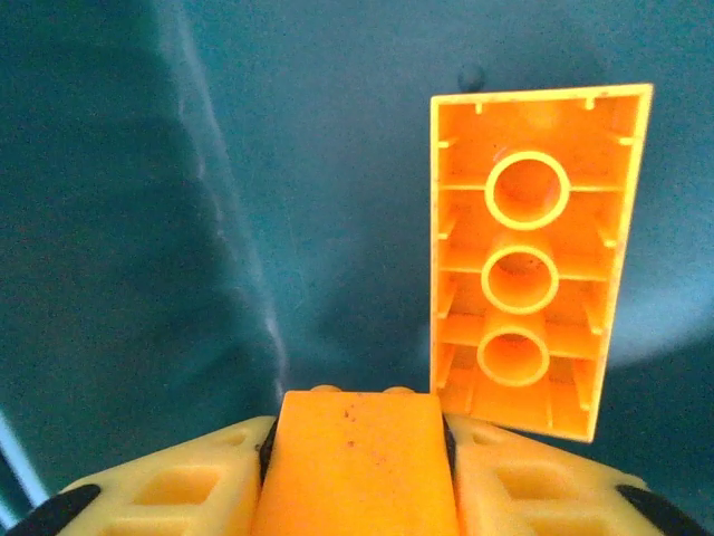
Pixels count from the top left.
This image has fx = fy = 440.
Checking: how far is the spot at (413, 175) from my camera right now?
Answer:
0.100 m
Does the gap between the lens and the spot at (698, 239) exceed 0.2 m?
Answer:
no
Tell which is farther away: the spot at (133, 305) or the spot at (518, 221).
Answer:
the spot at (133, 305)
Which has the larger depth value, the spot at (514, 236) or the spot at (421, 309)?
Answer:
the spot at (421, 309)
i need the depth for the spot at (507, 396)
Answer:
0.092 m
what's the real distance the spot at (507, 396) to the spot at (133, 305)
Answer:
0.084 m
